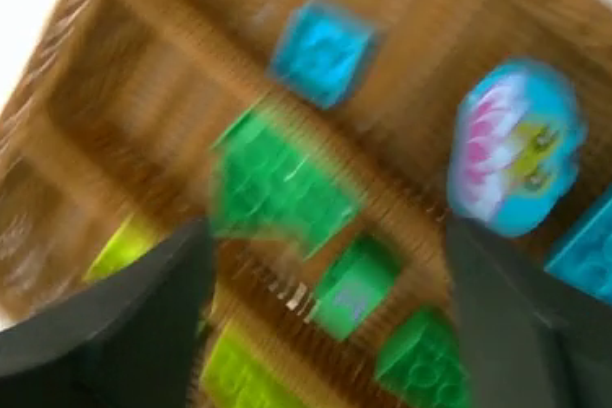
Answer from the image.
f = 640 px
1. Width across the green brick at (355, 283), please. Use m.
Around 0.025 meters.
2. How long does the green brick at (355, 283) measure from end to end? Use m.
Around 0.044 meters.
